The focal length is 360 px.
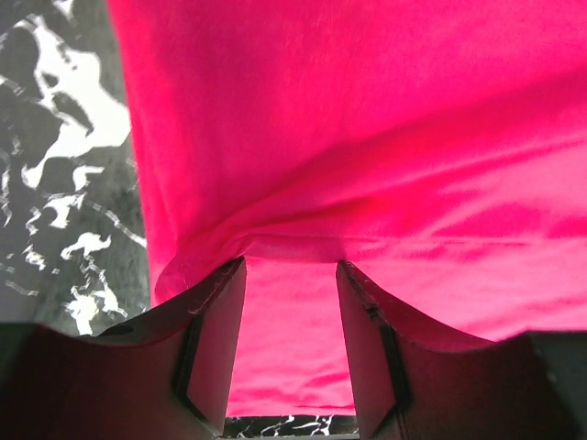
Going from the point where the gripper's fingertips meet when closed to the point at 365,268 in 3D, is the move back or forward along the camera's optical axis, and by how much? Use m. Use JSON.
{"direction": "forward", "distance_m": 0.020}

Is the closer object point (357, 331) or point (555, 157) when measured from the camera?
point (357, 331)

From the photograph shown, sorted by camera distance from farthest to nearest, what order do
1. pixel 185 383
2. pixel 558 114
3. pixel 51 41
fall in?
pixel 558 114
pixel 51 41
pixel 185 383

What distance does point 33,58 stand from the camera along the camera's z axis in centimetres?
10.2

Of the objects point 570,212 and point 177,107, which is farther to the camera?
point 570,212

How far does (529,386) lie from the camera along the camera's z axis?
36 mm

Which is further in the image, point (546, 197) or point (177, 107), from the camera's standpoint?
point (546, 197)

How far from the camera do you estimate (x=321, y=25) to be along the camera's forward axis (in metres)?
0.10

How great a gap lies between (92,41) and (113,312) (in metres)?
0.13

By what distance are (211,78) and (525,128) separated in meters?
0.11

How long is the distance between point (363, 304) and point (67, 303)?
15.0 cm

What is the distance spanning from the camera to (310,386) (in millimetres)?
243

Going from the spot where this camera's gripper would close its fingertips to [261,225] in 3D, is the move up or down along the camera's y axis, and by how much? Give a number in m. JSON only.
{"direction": "up", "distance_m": 0.019}

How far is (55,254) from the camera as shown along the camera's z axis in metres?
0.15

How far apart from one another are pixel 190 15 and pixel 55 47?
0.04 m

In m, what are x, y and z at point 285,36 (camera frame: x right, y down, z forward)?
(-0.003, -0.056, 0.106)

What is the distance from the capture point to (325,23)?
104 mm

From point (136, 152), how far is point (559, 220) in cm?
17.6

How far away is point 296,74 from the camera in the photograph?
113 mm

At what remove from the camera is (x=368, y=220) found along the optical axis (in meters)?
0.15

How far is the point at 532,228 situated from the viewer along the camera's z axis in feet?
0.52

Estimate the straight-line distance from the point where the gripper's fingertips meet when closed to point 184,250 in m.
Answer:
0.04

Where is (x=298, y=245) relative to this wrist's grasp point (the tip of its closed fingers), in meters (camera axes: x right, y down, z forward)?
(0.003, -0.010, 0.004)

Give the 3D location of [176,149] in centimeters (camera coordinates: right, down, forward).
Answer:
(-4.1, -2.6, 12.4)

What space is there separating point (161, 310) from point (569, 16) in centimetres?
14.3

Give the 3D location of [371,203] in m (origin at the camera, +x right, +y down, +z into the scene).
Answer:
(0.031, -0.008, 0.143)

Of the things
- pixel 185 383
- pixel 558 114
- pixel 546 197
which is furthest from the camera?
pixel 546 197
